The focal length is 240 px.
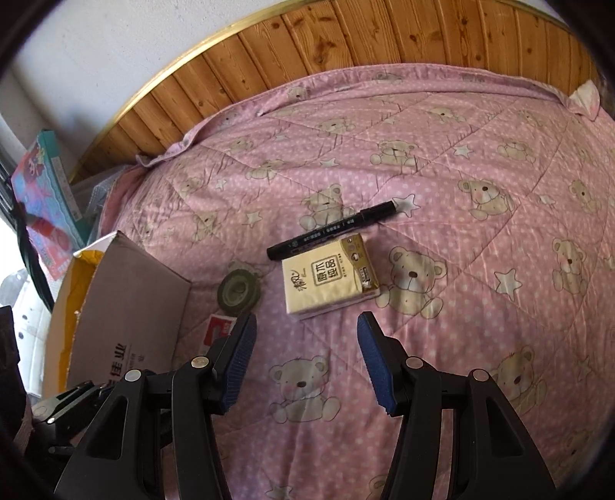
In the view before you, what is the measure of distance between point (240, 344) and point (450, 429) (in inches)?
6.18

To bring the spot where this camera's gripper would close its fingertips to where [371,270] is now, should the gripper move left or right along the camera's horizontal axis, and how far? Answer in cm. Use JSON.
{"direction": "right", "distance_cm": 5.0}

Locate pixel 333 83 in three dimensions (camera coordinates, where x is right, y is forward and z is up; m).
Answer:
(0.054, 0.362, 0.326)

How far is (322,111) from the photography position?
0.36 meters

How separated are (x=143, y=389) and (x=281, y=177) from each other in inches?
11.17

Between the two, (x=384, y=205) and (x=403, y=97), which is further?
(x=403, y=97)

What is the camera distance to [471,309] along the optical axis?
5.80 inches

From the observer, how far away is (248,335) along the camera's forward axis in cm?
10.6

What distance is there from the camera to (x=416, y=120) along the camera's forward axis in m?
0.28

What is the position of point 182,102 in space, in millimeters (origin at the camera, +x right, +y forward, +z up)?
(-294, 424, 363)

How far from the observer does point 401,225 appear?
0.686 feet

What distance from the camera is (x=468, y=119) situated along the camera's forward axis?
0.809 feet

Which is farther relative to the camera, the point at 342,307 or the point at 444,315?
the point at 342,307

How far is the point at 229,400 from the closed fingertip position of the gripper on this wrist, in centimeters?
6.7

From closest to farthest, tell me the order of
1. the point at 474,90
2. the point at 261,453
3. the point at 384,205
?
the point at 261,453 → the point at 384,205 → the point at 474,90

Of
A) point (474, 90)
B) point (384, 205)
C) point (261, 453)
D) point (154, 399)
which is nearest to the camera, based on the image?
point (154, 399)

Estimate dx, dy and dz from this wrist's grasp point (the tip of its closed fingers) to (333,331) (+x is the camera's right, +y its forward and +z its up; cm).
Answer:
(2.2, 5.5, -2.6)

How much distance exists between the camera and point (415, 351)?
0.15 m

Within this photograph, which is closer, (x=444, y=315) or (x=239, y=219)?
(x=444, y=315)

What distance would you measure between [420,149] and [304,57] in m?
0.29

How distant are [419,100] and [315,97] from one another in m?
0.20

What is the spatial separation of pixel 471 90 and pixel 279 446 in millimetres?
580

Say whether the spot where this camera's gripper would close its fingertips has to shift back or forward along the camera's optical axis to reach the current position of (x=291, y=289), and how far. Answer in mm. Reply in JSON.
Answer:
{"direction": "forward", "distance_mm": 61}

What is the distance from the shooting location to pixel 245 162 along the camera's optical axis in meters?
0.36

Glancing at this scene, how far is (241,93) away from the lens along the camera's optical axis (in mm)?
411

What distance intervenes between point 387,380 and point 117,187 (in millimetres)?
734

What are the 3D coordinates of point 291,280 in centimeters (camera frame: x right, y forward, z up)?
(-1.1, 19.4, -2.1)
